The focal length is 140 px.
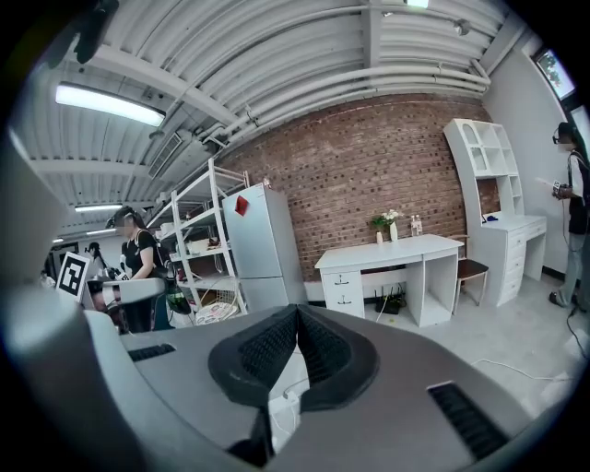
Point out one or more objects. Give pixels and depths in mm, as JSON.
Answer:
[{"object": "desk", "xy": [392, 251], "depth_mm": 1014}]

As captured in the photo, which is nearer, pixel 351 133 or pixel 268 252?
pixel 268 252

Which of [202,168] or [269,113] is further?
[202,168]

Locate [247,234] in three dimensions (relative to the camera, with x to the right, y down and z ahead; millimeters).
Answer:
(-474, -13, 1212)

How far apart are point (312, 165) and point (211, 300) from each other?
2.250 m

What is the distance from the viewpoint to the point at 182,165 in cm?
176.6

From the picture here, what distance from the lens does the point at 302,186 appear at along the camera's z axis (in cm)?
160.7

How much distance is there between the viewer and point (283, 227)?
1.393 meters

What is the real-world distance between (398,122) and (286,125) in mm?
1415

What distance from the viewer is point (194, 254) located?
4.699 ft

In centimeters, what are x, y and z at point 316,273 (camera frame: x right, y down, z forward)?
(21.8, 47.2, 169.8)

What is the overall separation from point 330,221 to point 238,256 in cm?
106.7

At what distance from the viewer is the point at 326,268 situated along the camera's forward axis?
1.097 metres

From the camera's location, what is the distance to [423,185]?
1.158 metres

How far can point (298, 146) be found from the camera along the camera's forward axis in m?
1.552

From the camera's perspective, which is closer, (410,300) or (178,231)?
(410,300)

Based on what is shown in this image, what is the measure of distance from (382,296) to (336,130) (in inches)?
80.12

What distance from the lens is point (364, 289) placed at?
1.446 metres
